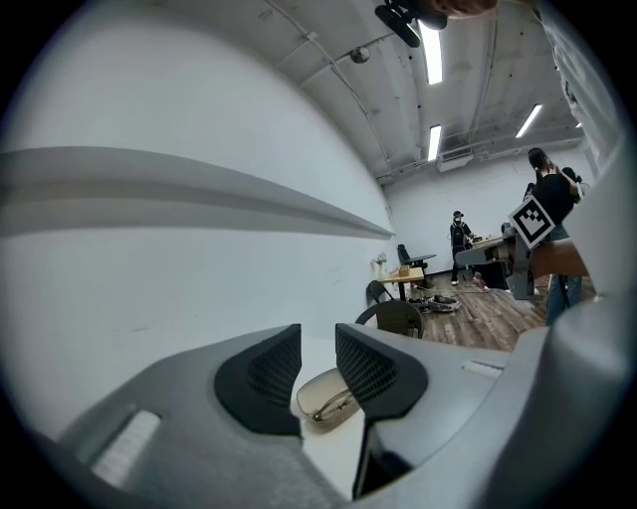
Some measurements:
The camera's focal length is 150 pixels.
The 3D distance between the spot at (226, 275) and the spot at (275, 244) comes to 287 mm.
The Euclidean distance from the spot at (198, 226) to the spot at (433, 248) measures 5219 mm.
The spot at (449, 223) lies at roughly 3593 mm from the camera.
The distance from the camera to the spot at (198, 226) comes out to 446 mm.
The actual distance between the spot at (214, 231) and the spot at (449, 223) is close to 5359 mm.
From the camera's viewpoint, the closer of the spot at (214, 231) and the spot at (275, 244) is the spot at (214, 231).
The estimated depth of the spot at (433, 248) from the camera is 3888 mm.
